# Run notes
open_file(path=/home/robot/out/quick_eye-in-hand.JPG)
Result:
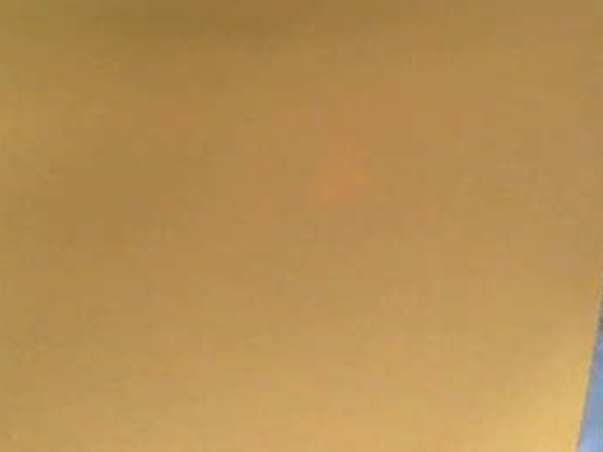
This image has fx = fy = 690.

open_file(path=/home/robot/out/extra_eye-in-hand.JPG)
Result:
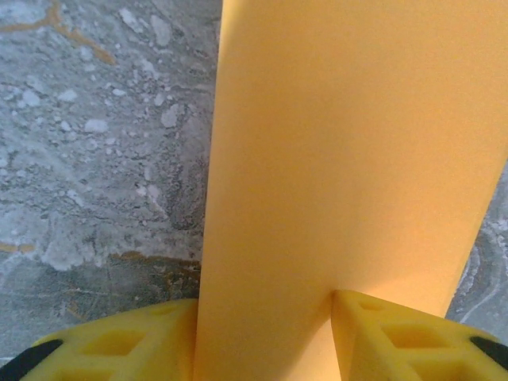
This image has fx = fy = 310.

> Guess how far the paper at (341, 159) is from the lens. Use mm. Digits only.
78
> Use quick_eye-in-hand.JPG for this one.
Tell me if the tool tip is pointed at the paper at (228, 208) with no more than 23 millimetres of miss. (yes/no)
Yes
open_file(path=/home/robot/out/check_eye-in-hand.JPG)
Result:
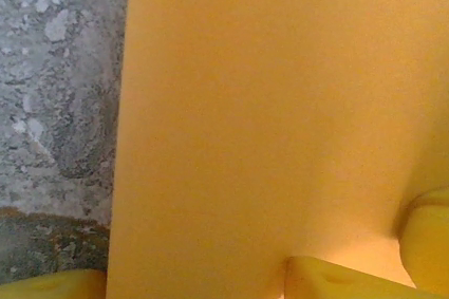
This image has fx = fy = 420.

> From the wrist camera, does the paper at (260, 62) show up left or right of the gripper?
right
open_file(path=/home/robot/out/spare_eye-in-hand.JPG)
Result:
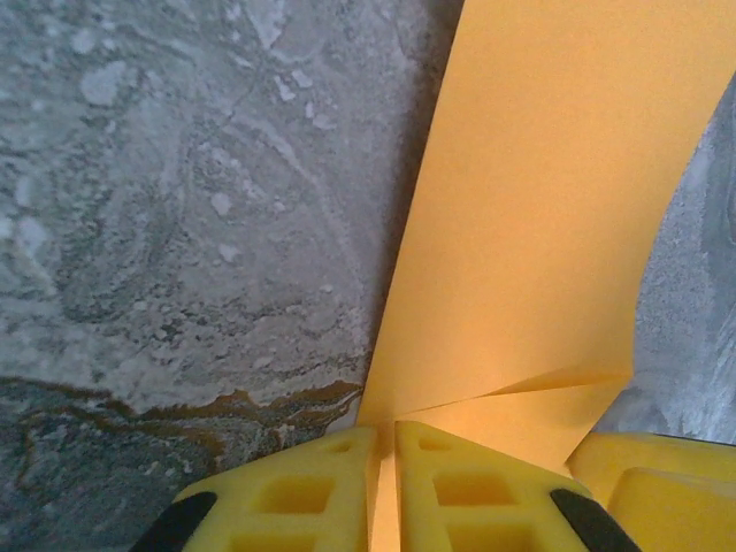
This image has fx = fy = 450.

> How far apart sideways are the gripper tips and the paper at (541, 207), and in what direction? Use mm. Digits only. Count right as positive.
+34
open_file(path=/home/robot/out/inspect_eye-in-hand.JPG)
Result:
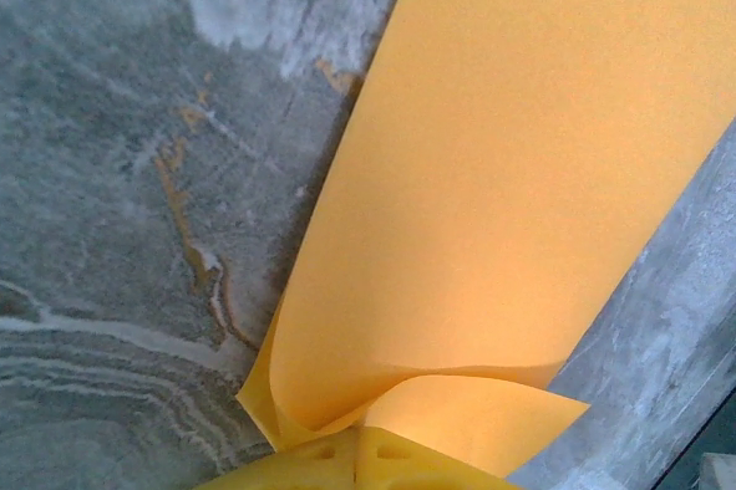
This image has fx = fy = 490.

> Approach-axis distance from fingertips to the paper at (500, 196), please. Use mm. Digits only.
6
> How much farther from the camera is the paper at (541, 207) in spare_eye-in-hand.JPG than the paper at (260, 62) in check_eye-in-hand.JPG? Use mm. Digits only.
21
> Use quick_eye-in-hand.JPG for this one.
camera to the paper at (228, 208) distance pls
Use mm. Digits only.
154
